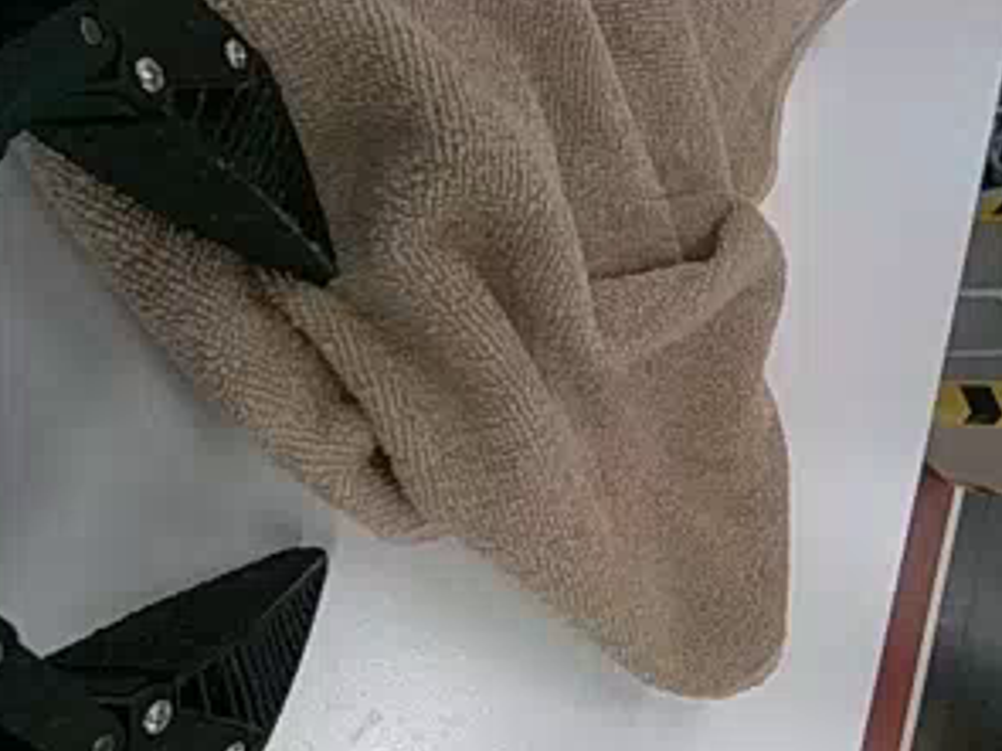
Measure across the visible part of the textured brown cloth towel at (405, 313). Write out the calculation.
Actual size ≈ 19.1 cm
Edges: (112, 287), (765, 345)
Size in the image = sqrt((765 - 112)^2 + (345 - 287)^2) = 656 px
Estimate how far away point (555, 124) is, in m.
0.214
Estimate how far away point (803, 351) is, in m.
0.355
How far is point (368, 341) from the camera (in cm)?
17.8
